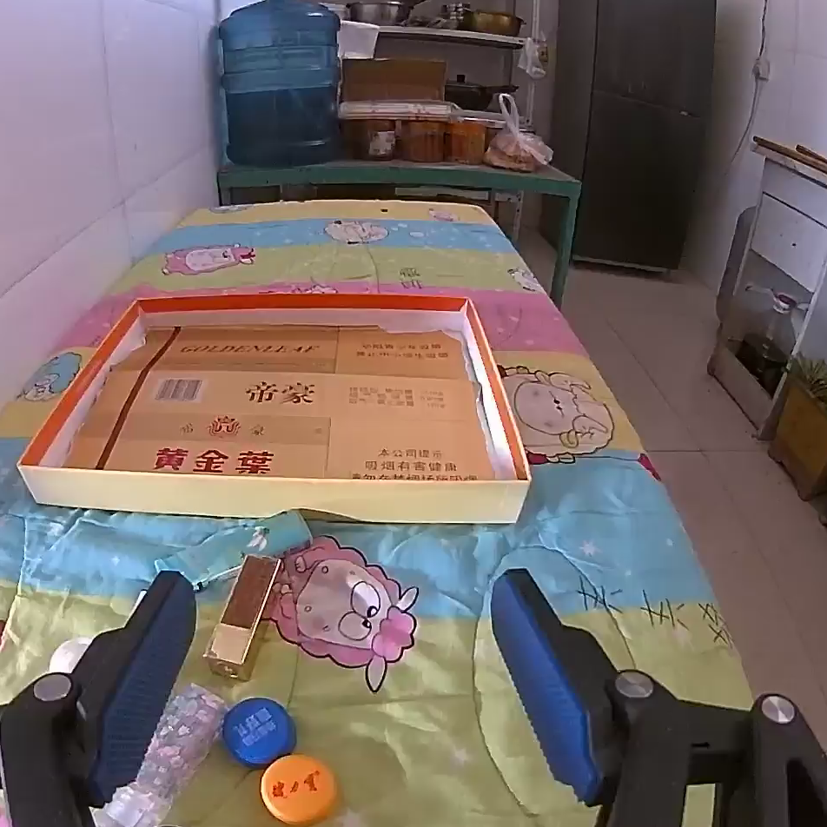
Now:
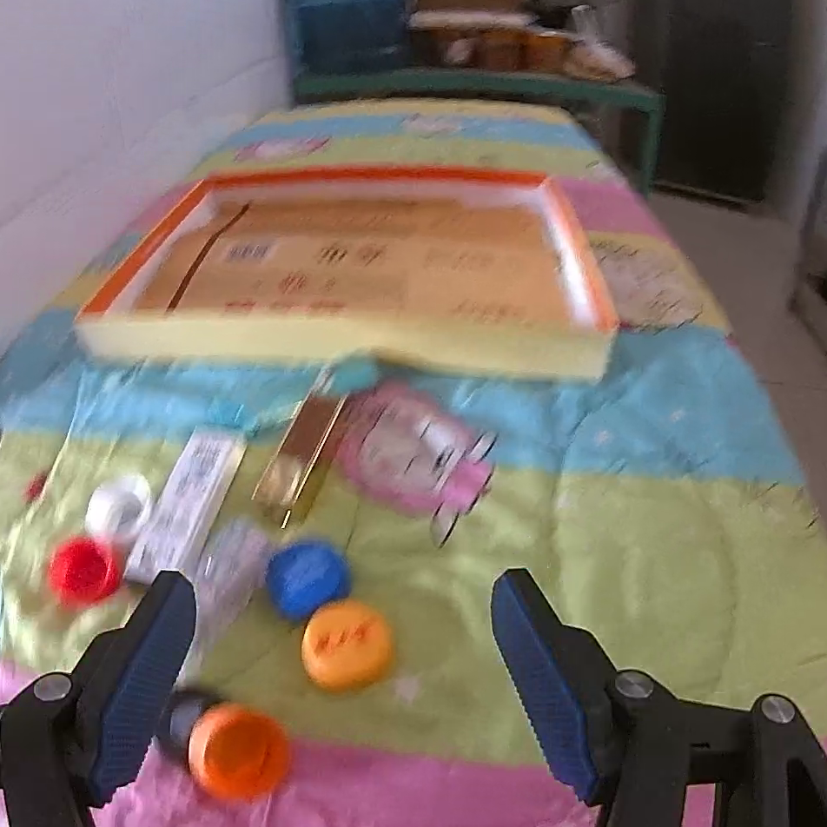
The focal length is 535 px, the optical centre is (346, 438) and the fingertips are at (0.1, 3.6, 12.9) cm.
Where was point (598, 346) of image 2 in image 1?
[514, 492]
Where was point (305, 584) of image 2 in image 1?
[257, 736]
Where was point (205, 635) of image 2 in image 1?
[173, 787]
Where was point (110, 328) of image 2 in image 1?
[50, 474]
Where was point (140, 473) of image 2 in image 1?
[93, 627]
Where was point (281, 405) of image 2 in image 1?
[220, 563]
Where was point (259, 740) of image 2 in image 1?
out of view
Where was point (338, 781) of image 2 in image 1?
out of view
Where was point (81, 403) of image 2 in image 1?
[28, 550]
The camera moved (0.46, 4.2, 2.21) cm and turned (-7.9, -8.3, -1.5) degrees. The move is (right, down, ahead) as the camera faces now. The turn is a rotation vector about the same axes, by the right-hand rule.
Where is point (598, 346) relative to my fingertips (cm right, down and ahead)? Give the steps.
In image 1: (514, 492)
Lens distortion: too large to triangulate
Depth ≈ 24.3 cm
Right of the camera ≈ 12.6 cm
Down from the camera ≈ -4.6 cm
Offset = (right, down, depth) - fingertips = (12.6, -4.6, 24.3) - (0.1, 3.6, 12.9) = (12.5, -8.2, 11.4) cm
Between the fingers? no
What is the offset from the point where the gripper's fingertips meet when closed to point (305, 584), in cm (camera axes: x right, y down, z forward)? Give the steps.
In image 1: (257, 736)
Lens distortion: too large to triangulate
Depth ≈ 18.5 cm
Right of the camera ≈ -1.5 cm
Down from the camera ≈ 5.2 cm
Offset = (right, down, depth) - fingertips = (-1.5, 5.2, 18.5) - (0.1, 3.6, 12.9) = (-1.6, 1.6, 5.6) cm
Between the fingers? no
